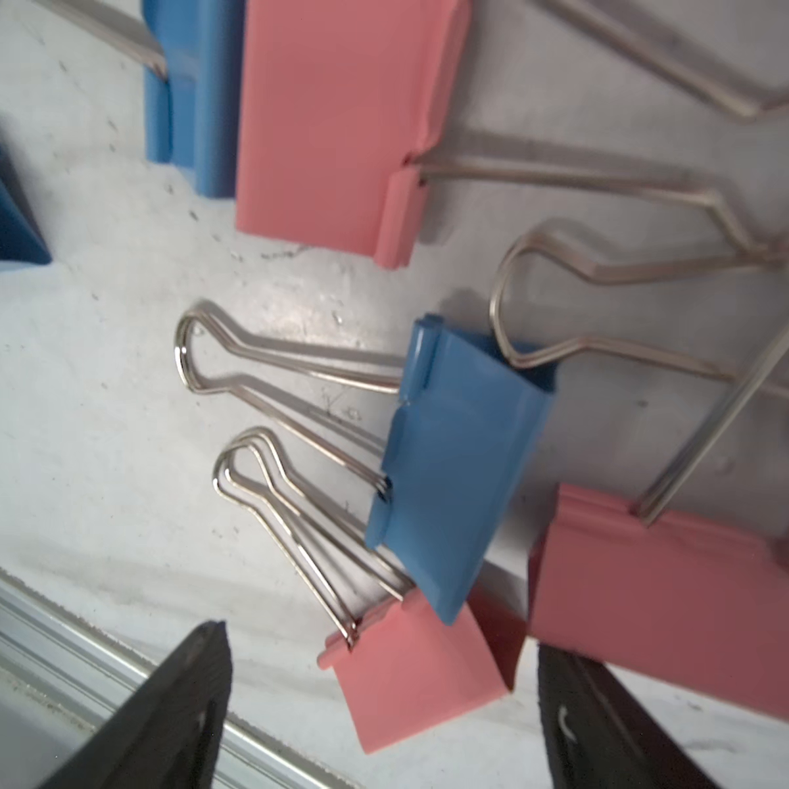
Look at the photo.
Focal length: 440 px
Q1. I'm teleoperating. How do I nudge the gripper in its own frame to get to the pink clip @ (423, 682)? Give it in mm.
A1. right: 9, down: 14, forward: 2

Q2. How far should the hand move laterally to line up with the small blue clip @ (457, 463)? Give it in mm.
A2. right: 12

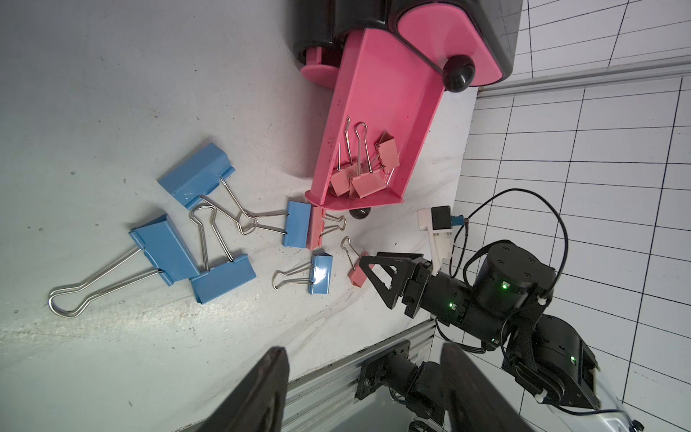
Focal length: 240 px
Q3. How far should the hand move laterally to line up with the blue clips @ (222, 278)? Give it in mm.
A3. left: 127

